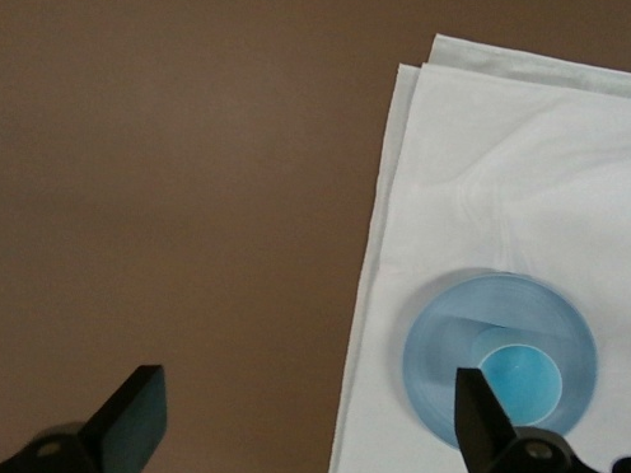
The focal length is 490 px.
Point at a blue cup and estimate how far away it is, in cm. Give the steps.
Pixel: (519, 379)
Endpoints: (505, 346), (546, 415)
Size in the image = √((546 - 505)² + (415 - 346)²) = 80 px
True size ≈ 8.2 cm
Distance from the camera = focal length · true size / size in the image = 490 · 8.2 / 80 = 50.2 cm
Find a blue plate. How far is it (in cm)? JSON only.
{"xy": [439, 343], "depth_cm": 52.2}
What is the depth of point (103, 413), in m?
0.121
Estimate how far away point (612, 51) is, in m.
0.487
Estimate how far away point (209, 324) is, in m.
0.558
